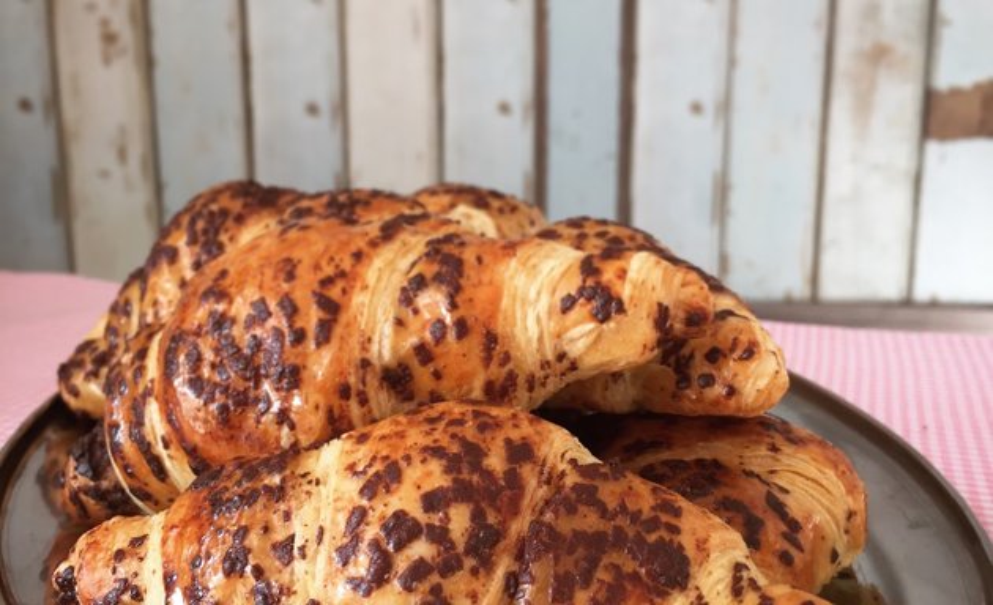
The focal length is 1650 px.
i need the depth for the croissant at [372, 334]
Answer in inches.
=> 15.1 in
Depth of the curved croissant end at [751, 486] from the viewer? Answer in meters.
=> 0.384 m
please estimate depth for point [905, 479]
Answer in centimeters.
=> 43.0 cm
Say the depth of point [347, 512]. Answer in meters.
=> 0.340 m
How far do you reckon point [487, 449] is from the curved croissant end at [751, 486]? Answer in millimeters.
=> 75 mm
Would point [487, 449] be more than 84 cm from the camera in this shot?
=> No
